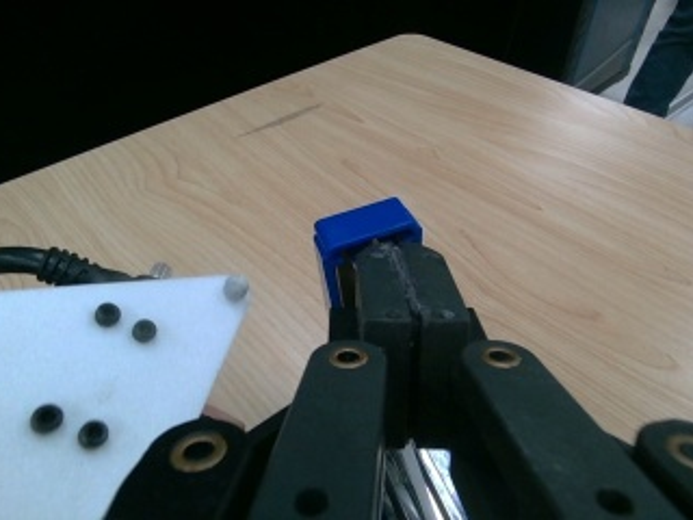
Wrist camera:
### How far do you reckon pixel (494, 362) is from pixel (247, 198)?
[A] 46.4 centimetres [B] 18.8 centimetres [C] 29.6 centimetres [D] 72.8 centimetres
[C]

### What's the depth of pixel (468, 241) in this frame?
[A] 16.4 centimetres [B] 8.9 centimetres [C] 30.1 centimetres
[C]

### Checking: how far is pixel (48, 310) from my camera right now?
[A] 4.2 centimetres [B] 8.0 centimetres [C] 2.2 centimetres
[B]

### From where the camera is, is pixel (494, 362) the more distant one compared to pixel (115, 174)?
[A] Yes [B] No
[B]

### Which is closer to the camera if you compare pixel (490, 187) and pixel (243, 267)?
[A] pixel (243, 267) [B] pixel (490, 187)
[A]

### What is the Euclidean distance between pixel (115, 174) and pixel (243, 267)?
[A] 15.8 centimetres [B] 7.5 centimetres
[A]

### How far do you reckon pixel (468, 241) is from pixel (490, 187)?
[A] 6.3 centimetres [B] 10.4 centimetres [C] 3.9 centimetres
[A]

